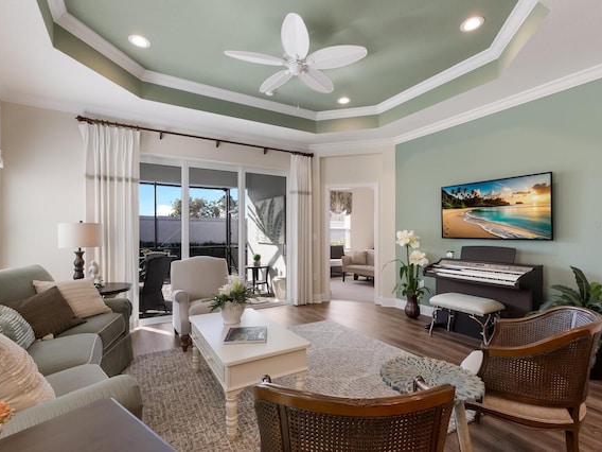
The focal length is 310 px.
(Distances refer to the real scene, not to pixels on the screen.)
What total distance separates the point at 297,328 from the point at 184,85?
3.58 meters

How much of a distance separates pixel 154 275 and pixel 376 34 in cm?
404

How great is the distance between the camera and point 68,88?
134 inches

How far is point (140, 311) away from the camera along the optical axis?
4.34 m

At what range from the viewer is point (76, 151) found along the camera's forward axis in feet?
12.7

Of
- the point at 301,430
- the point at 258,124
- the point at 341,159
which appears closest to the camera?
the point at 301,430

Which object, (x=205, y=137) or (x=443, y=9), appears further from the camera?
(x=205, y=137)

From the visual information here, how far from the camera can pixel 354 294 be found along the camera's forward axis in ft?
21.4

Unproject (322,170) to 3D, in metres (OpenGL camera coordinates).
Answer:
(0.42, 1.08, -5.92)

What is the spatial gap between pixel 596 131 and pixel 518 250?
4.74 feet

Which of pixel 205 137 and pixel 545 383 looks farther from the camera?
pixel 205 137

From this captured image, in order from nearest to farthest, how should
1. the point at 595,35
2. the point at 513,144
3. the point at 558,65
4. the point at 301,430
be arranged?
the point at 301,430
the point at 595,35
the point at 558,65
the point at 513,144

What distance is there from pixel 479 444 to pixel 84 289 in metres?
3.36

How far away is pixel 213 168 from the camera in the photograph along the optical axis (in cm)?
505

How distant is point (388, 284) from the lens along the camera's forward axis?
17.9ft

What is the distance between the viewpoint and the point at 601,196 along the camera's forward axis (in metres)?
3.08

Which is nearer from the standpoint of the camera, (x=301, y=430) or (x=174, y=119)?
(x=301, y=430)

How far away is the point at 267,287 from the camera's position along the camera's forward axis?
5.70 m

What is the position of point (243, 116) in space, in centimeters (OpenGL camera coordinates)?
(-86, 162, -450)

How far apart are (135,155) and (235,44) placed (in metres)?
2.11

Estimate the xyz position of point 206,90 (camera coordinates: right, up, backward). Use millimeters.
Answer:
(-1301, 1849, -4161)

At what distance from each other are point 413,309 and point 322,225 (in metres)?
2.21

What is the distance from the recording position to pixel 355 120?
5018mm
